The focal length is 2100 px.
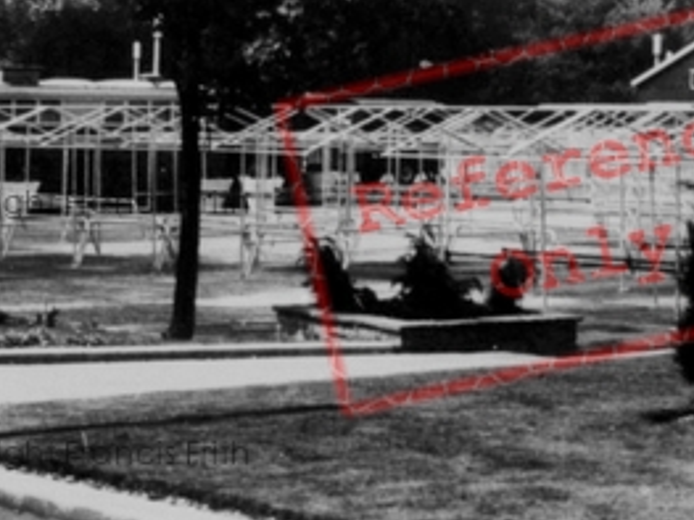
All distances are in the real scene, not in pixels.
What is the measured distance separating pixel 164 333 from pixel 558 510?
11.3m

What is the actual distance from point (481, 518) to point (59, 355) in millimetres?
8108

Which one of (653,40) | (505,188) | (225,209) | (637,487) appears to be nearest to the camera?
(637,487)

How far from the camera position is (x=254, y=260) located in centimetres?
3054

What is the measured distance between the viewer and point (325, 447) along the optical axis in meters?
11.9

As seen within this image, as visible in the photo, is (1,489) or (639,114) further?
(639,114)

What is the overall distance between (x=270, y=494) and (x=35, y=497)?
115 centimetres

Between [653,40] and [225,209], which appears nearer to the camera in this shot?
[225,209]

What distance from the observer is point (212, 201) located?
54.1m

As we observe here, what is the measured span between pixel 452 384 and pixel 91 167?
1597 inches

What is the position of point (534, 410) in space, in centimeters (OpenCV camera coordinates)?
(122, 98, 1364)

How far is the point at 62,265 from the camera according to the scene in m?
32.0

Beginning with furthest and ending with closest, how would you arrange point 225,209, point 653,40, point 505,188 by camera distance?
point 653,40 > point 225,209 > point 505,188

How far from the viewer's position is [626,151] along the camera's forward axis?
31942mm

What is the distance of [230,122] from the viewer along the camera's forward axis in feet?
130

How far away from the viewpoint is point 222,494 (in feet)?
33.6

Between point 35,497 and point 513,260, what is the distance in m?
12.0

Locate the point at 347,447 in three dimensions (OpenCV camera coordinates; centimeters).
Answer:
(0, 106, 1194)

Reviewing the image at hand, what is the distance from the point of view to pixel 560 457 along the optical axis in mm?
11468

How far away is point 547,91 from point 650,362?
5597 centimetres

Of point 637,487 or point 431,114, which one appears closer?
point 637,487

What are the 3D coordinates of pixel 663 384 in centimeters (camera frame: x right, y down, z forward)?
(227, 89, 1495)

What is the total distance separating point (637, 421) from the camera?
12877mm
